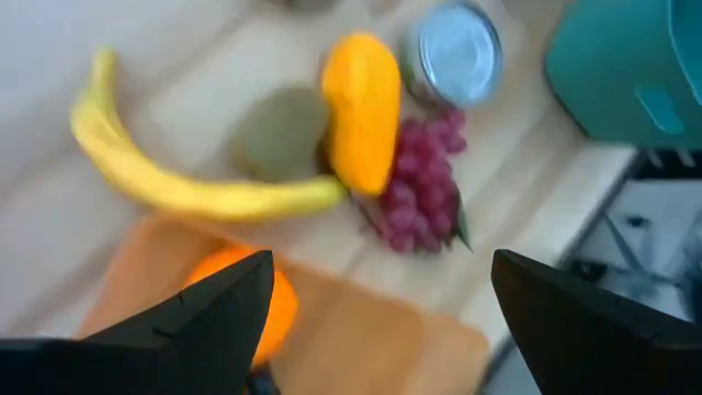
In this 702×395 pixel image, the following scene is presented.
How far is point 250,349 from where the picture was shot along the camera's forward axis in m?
0.089

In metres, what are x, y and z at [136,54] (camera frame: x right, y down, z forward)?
(-0.137, -0.092, 0.221)

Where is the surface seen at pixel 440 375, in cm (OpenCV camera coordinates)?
(8.0, 16.3, 32.9)

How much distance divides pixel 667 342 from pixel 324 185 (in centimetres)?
20.9

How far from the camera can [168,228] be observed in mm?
233

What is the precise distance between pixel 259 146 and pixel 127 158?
0.235ft

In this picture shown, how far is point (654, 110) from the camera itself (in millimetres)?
304

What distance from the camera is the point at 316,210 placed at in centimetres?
27.4

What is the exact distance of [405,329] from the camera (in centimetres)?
31.1

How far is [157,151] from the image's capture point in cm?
22.8

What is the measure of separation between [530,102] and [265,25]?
10.57 inches

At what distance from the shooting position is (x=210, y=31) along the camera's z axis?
0.238 m

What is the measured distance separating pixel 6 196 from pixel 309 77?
0.654ft

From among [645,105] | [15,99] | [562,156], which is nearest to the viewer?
[15,99]

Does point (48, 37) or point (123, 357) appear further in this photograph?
point (48, 37)

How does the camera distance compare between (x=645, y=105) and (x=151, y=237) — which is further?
(x=645, y=105)

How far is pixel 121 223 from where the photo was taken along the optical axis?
22.2 cm

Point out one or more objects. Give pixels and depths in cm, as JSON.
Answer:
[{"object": "banana", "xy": [182, 180], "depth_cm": 20.7}, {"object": "kiwi", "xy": [280, 132], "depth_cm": 22.1}, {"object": "orange-yellow mango", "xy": [361, 111], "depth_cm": 23.3}, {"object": "orange", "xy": [282, 308], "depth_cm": 21.5}]
